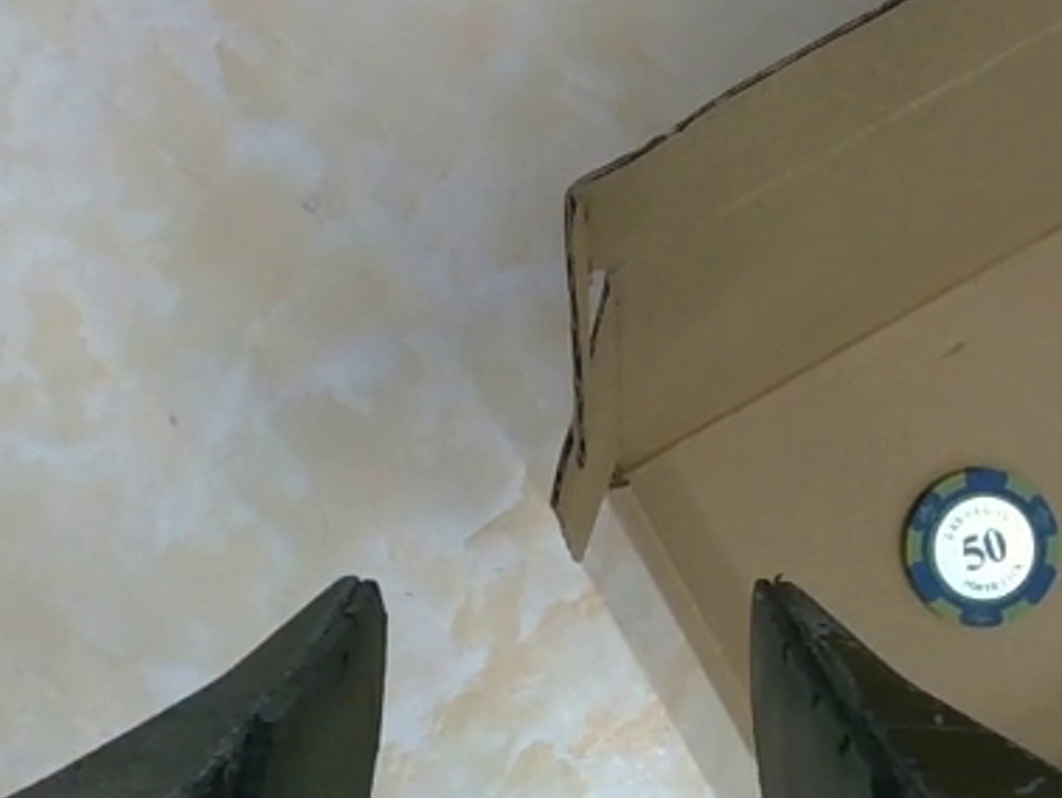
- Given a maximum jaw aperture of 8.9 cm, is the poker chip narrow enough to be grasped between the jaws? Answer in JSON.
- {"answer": true}
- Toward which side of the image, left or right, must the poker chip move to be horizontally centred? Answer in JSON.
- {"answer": "left"}
